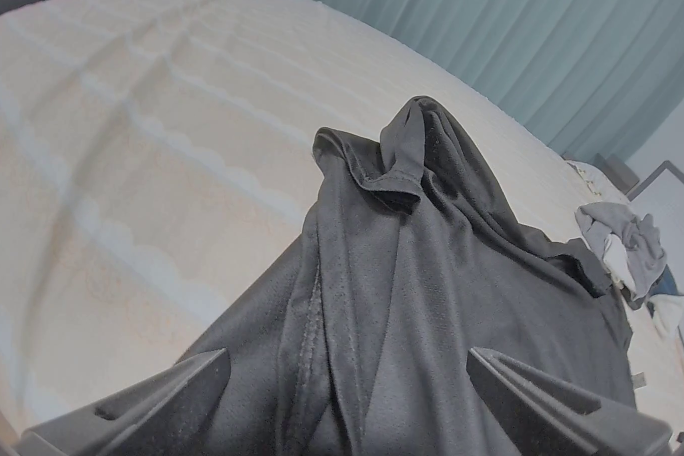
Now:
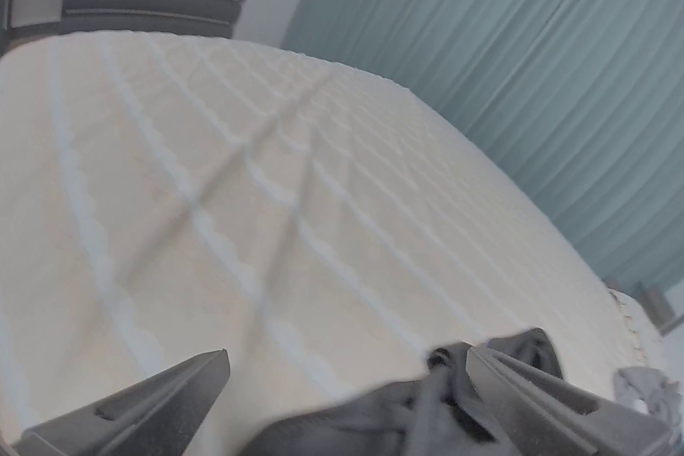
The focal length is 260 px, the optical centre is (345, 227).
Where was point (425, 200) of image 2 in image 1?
[316, 59]
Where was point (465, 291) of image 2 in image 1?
[355, 110]
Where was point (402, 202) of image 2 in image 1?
[286, 58]
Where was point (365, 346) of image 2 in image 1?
[225, 129]
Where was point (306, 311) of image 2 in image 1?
[168, 110]
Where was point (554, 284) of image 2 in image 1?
[485, 134]
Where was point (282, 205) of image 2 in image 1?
[156, 62]
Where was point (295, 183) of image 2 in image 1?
[171, 50]
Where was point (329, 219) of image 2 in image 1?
[201, 65]
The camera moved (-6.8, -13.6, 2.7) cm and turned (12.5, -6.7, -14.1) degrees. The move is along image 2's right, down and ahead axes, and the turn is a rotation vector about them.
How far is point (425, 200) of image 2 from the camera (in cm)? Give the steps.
Same point in image 1: (316, 59)
Lens distortion: too large to triangulate
Depth by eye ≈ 38.4 cm
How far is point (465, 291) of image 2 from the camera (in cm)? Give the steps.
Same point in image 1: (355, 110)
Lens distortion: too large to triangulate
Depth by eye ≈ 28.3 cm
